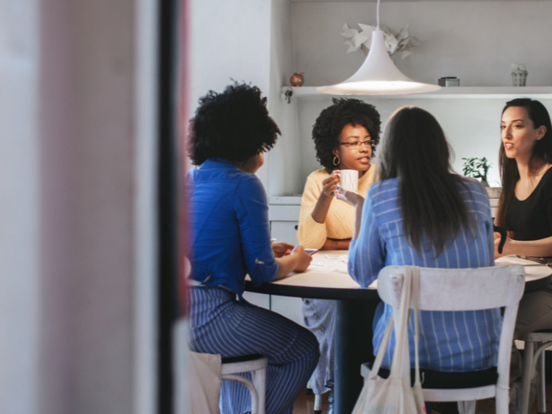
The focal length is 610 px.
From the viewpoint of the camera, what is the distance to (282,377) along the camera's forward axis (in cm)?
206

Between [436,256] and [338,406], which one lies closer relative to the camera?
[436,256]

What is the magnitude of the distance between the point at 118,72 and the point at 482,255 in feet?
4.98

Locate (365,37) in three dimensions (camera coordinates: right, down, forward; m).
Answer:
(0.60, -1.15, 4.05)

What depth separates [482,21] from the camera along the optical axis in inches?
160

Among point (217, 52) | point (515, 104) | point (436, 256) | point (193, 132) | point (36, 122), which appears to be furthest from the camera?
point (217, 52)

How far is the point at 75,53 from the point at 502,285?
144cm

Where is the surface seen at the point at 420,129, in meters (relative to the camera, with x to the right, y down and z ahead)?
(0.42, -0.23, 1.76)

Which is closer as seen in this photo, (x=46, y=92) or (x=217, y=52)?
(x=46, y=92)

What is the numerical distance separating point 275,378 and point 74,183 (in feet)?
5.80

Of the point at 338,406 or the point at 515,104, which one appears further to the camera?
the point at 515,104

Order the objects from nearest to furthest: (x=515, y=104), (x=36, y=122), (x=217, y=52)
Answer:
(x=36, y=122), (x=515, y=104), (x=217, y=52)

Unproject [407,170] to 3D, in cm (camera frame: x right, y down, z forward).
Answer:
(38, -11, 174)

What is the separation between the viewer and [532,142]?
8.24 feet

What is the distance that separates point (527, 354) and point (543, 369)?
34 cm

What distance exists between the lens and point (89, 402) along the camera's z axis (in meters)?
0.40

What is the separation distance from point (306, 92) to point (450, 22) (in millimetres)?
1168

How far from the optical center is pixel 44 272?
391 mm

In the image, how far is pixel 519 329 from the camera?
235 cm

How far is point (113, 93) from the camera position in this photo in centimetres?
40

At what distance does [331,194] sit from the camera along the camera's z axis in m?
2.51

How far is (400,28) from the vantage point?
417 centimetres

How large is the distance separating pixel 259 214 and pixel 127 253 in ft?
4.90
